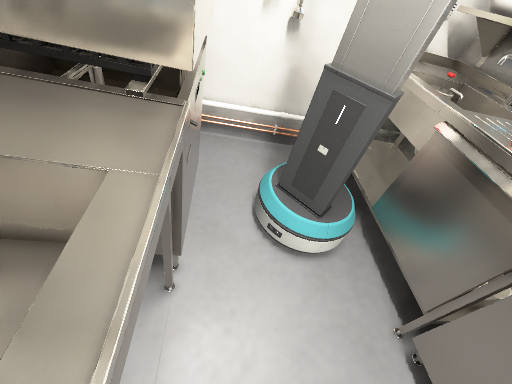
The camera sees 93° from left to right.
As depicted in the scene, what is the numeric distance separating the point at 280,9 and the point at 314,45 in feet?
1.05

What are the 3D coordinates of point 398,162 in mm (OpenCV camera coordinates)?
(1155, -239, 1966)

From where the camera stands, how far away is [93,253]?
275mm

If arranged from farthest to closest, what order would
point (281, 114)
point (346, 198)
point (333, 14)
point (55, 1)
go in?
point (281, 114), point (333, 14), point (346, 198), point (55, 1)

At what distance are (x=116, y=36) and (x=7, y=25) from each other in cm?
19.0

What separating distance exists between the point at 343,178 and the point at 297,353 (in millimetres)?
787

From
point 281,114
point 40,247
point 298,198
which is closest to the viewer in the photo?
point 40,247

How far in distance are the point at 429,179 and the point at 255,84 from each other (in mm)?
1307

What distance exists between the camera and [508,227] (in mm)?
791

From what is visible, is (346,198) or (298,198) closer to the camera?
(298,198)

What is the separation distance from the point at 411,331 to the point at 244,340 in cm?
77.9

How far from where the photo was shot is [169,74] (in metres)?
1.13

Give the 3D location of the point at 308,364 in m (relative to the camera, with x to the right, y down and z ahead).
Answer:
(0.221, 0.727, 1.022)

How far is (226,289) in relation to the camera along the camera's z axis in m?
1.17

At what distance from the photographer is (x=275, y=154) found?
207.0cm

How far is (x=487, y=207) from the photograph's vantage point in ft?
2.81

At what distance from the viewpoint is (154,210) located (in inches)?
12.46

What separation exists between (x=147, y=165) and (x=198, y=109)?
2.419ft

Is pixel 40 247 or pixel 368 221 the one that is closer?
pixel 40 247

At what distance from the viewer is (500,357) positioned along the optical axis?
0.75 metres

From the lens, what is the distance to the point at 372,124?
0.92 m

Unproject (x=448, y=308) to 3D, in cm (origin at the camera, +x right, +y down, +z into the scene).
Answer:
(76.4, 46.2, 96.3)

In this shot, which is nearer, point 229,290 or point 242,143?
point 229,290
